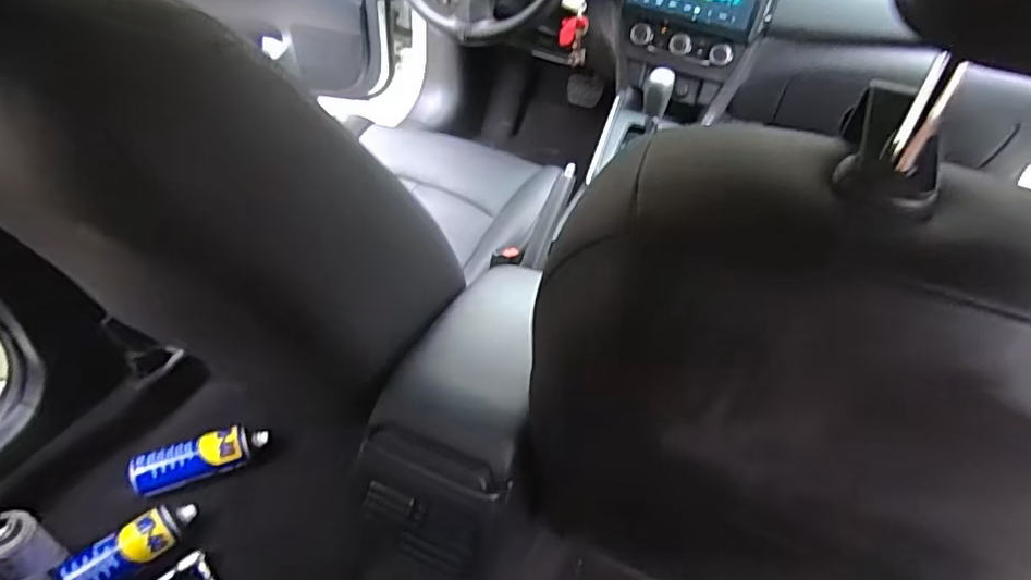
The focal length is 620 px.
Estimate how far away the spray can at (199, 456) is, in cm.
99.0
